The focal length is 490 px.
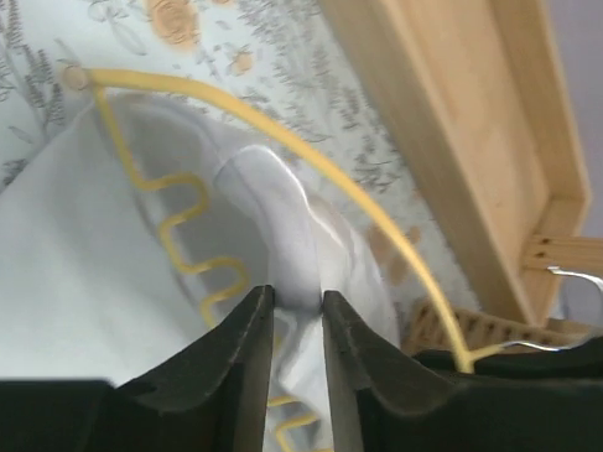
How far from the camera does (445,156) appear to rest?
403mm

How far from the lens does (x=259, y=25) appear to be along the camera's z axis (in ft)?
1.04

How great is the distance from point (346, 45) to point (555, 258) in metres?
0.41

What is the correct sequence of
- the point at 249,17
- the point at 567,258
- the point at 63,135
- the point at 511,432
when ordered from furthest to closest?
the point at 567,258 > the point at 249,17 > the point at 63,135 > the point at 511,432

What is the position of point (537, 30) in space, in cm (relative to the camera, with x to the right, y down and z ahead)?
(24.8, -20.5, 51.1)

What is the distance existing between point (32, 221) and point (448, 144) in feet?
0.99

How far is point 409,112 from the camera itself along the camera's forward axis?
386 millimetres

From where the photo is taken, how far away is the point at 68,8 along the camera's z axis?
236mm

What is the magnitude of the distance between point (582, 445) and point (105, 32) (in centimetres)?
27.2

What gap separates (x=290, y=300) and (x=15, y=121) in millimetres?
160

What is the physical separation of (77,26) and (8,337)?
15.4cm

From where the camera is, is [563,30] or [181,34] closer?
[181,34]

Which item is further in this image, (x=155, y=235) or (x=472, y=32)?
(x=472, y=32)

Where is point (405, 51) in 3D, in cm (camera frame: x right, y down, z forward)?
(7.3, -12.1, 34.1)

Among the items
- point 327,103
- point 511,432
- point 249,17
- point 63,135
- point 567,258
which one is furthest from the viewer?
point 567,258

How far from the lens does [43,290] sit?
24.1 centimetres

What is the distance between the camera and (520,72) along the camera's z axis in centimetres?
55.8

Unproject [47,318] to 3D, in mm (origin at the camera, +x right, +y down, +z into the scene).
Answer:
(-128, 47, 242)

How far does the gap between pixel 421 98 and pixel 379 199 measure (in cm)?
9.2

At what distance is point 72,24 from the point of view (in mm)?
237

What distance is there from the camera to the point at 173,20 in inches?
10.80

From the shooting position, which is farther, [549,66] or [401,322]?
[549,66]

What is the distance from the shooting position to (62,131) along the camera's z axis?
237mm
